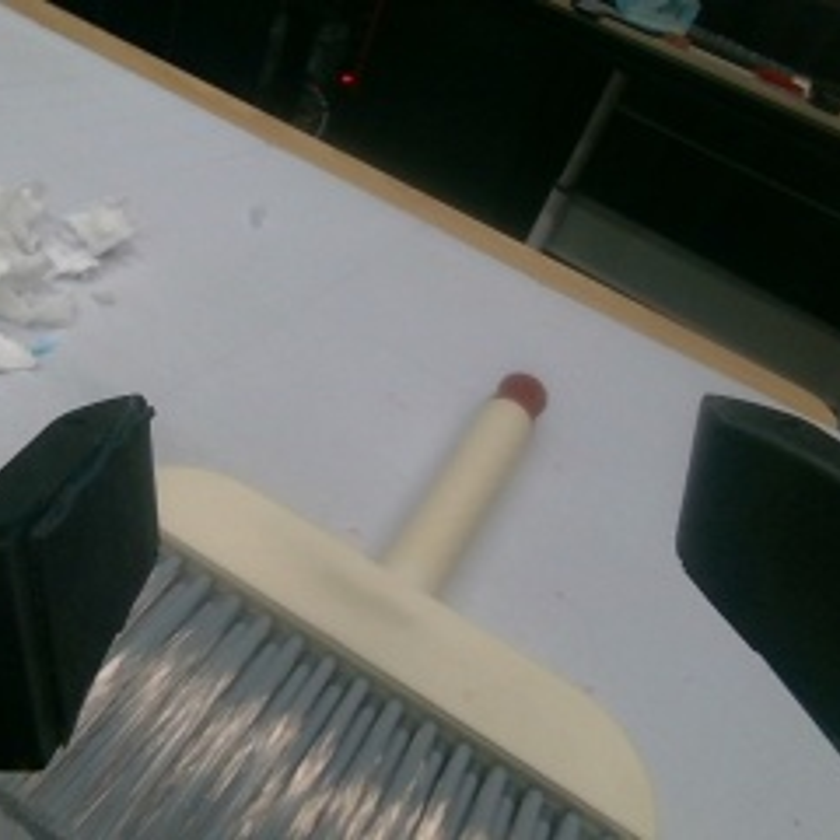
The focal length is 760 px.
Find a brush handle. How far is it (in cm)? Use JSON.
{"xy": [428, 544], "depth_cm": 25.6}
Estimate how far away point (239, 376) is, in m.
0.298
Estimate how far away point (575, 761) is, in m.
0.197
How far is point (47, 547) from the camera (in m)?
0.067
